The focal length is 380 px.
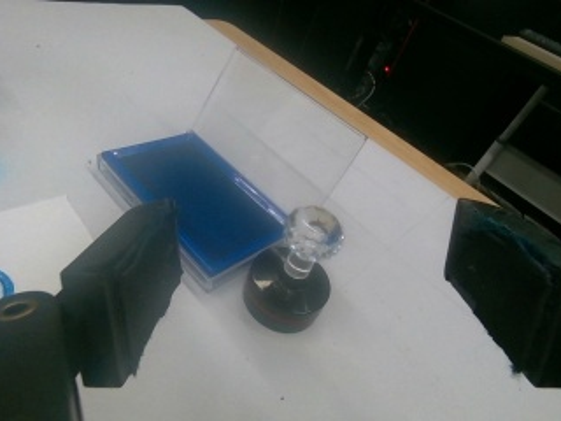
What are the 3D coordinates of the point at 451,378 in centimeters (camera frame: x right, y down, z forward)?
(11.2, 11.0, 24.8)

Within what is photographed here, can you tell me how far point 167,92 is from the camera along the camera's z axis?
407 millimetres

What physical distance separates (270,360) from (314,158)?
14.8 cm

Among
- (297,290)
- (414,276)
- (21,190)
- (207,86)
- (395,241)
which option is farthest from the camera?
(207,86)

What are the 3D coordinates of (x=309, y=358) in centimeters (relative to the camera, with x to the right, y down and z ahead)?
(1.7, 8.8, 22.7)

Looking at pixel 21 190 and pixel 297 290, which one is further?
pixel 21 190

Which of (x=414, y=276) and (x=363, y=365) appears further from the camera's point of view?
(x=414, y=276)

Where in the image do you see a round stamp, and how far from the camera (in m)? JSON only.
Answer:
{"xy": [293, 279], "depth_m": 0.232}

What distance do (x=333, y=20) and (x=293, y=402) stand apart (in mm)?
1474

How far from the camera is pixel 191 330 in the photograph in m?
0.218

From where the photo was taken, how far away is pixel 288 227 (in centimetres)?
21.2

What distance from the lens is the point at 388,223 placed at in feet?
1.156

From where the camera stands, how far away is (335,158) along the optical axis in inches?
11.03

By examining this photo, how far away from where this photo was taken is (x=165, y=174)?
0.288 metres

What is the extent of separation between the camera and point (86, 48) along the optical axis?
0.425m

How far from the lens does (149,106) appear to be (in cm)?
37.8

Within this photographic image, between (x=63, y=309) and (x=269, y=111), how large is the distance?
0.259 metres

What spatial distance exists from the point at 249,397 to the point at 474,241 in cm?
15.6
